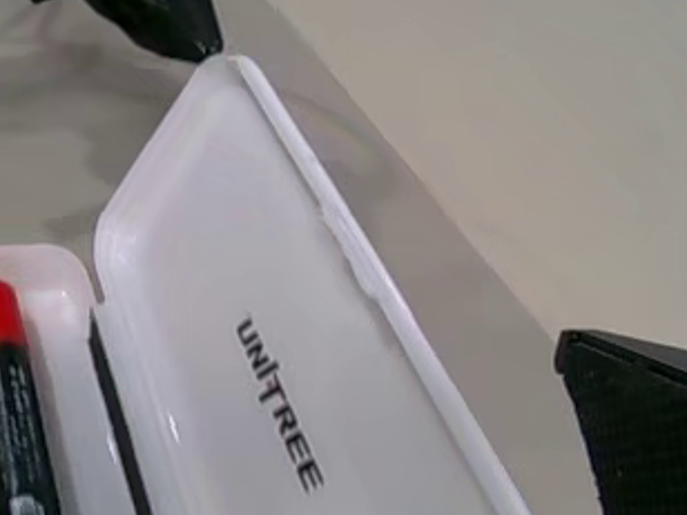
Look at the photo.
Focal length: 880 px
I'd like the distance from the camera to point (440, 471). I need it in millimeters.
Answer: 174 mm
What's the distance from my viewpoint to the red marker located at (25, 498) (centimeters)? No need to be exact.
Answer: 22 cm
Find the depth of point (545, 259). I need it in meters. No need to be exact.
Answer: 0.40 m
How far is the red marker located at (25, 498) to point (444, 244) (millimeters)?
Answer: 220 mm
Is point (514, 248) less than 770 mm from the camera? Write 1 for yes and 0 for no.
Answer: 1
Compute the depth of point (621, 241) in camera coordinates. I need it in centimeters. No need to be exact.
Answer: 43 cm
